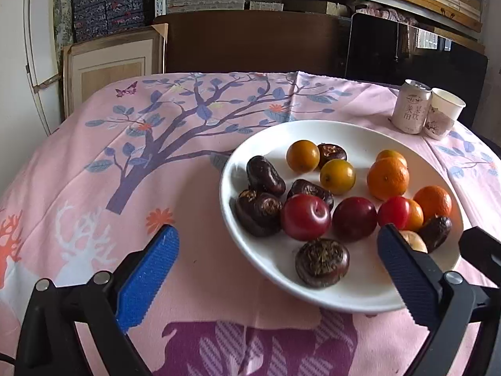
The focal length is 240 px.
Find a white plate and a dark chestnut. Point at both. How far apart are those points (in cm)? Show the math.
White plate: at (367, 291), depth ≈ 16.3 cm
Dark chestnut: at (257, 210), depth ≈ 19.3 cm
Offset in the image plane ≈ 10.8 cm
Depth offset = 19.3 - 16.3 = 3.0 cm
Distance = √(offset in the image plane² + depth offset²) = √(10.8² + 3.0²) = 11.2 cm
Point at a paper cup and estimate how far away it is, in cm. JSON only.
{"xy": [446, 107], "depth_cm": 34.9}
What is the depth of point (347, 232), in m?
0.19
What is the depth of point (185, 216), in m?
0.22
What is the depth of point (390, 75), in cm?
106.7
